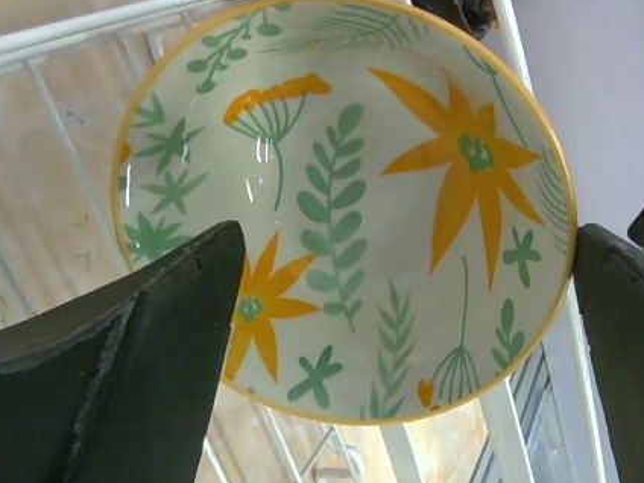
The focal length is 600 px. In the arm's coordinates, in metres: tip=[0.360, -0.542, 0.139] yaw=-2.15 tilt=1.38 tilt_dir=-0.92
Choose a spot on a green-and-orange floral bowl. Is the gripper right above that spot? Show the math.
Green-and-orange floral bowl: at (344, 208)
Where the gripper would land: (114, 270)
Gap right in the picture ≈ 0.020 m
Gap up in the picture ≈ 0.017 m
Picture right, in the arm's axes = (cos(yaw), sin(yaw)) = (cos(-2.15), sin(-2.15)) = (-0.547, -0.837)
Picture up, in the arm's axes = (-sin(yaw), cos(yaw)) = (0.837, -0.547)
Move = gap right × picture right + gap up × picture up = 0.020 × (-0.547, -0.837) + 0.017 × (0.837, -0.547) = (0.003, -0.026) m
Target = tip + move = (0.360, -0.542) + (0.003, -0.026) = (0.363, -0.568) m
Length of the move = √(0.003² + (-0.026)²) = 0.026 m
Lined up (within 0.02 m)? 0.026 ≥ 0.02, so no
